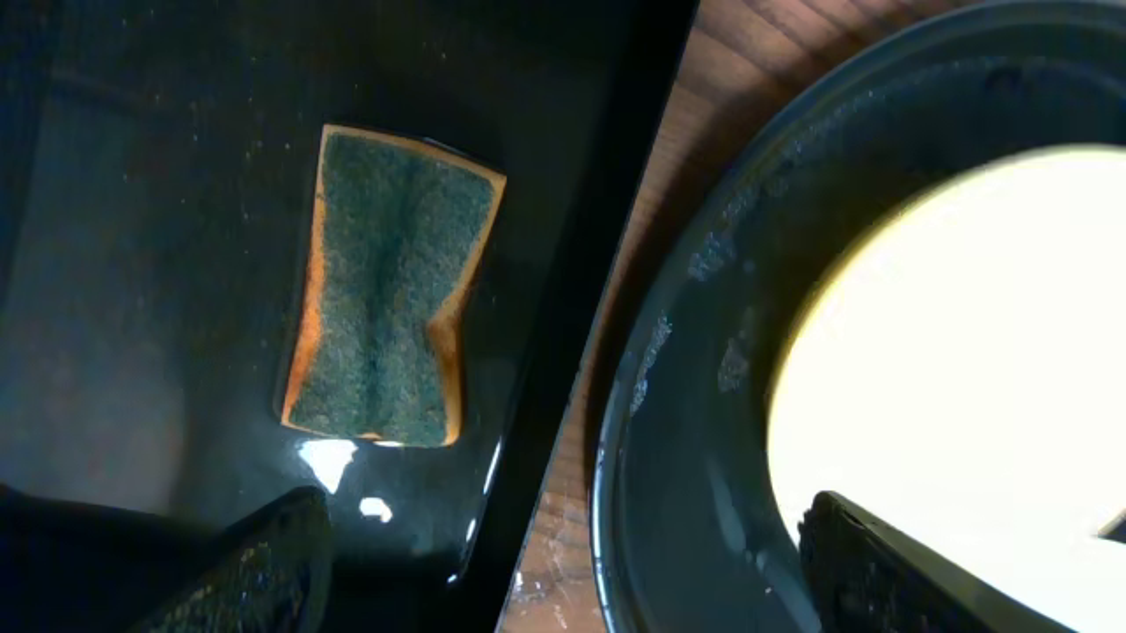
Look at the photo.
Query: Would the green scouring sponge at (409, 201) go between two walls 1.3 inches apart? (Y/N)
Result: N
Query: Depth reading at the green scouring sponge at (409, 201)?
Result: 6.3 inches
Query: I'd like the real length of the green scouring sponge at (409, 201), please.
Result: 3.5 inches
